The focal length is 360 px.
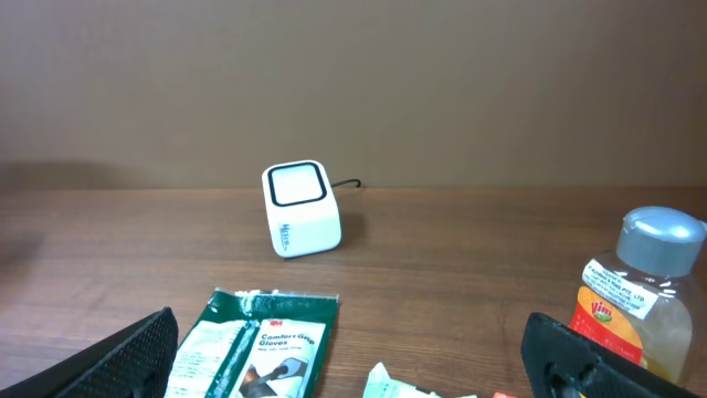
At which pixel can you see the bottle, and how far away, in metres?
(640,293), 0.202 metres

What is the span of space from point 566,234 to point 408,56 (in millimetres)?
332

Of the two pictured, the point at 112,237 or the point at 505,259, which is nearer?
the point at 505,259

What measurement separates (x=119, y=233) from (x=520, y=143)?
64.8 centimetres

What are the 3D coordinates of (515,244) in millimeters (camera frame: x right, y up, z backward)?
(207, -58, -447)

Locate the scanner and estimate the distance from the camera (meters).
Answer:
(301, 208), 0.451 meters

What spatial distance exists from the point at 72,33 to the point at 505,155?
759mm

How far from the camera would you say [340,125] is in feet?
1.982

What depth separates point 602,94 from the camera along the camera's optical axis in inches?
20.34

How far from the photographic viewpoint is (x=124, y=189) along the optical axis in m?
0.725

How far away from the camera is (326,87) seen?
1.898ft

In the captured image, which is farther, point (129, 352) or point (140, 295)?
point (140, 295)

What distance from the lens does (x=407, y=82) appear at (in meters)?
0.554

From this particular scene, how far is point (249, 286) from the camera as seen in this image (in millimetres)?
412

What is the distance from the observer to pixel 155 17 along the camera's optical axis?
0.571 metres

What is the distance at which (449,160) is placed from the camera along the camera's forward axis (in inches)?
23.61

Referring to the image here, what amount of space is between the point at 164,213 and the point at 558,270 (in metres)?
0.590

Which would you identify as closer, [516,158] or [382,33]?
[382,33]

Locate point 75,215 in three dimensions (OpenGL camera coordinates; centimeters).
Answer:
(-48.8, -3.0, -63.0)
